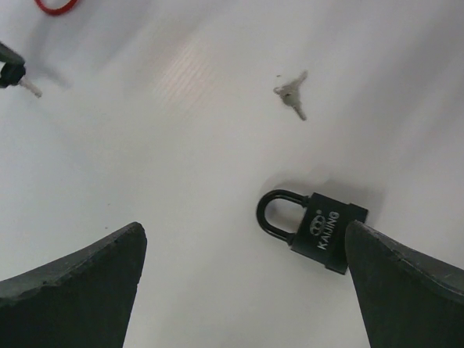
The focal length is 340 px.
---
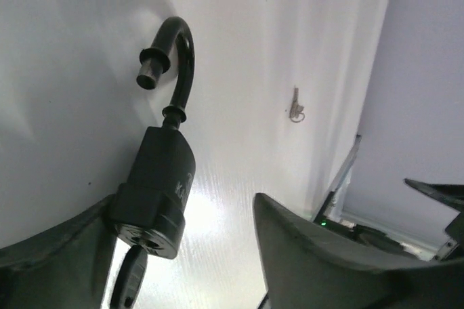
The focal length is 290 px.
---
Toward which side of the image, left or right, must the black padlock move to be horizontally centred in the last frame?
right

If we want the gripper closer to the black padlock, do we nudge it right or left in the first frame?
right

